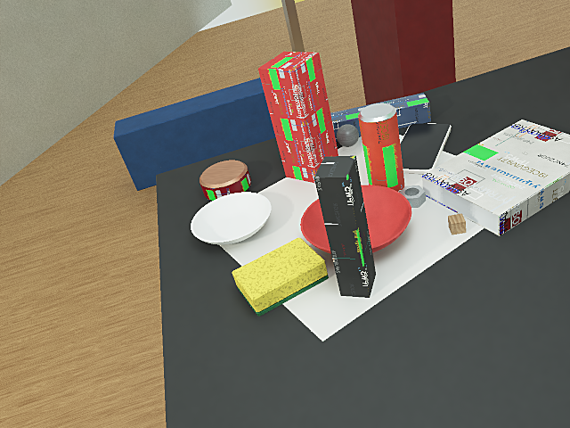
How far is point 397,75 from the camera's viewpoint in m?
2.26

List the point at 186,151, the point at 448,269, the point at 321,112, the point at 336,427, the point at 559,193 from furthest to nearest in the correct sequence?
the point at 186,151 → the point at 321,112 → the point at 559,193 → the point at 448,269 → the point at 336,427

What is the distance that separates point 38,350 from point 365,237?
5.440 feet

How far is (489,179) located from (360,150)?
26.3 centimetres

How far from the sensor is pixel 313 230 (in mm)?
750

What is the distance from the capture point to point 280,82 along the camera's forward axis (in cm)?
79.6

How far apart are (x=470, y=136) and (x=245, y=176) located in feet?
1.25

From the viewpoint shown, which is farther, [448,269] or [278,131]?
[278,131]

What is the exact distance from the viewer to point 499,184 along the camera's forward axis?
0.72 metres

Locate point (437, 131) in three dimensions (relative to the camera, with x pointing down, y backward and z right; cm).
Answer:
(-14.1, -91.4, 26.1)

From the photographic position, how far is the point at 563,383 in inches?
19.72

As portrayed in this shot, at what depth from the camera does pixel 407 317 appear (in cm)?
60.8

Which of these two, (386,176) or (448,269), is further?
(386,176)

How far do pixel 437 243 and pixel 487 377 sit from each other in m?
0.21

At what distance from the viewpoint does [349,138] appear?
930 mm

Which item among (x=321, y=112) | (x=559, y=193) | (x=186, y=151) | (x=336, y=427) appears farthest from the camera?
(x=186, y=151)

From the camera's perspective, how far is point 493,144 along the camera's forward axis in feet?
2.62

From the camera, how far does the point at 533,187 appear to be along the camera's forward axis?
0.69m

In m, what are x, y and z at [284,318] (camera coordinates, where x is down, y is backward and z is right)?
(0.127, -0.649, -0.001)

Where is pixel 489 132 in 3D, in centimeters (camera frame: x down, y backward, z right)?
(-13.6, -89.2, 34.0)

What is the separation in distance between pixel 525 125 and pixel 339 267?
41.2 cm

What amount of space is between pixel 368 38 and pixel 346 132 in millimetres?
1721

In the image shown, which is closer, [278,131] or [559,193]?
[559,193]
